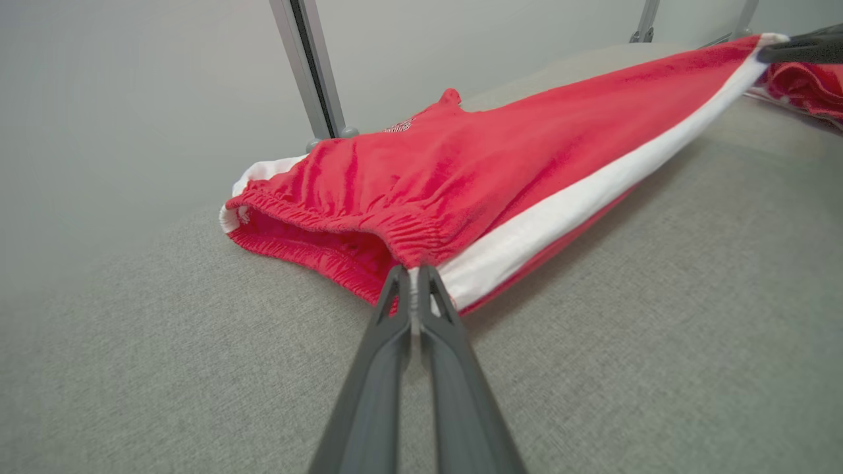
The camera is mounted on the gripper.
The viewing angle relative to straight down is 45 degrees.
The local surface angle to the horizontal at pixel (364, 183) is 22 degrees.
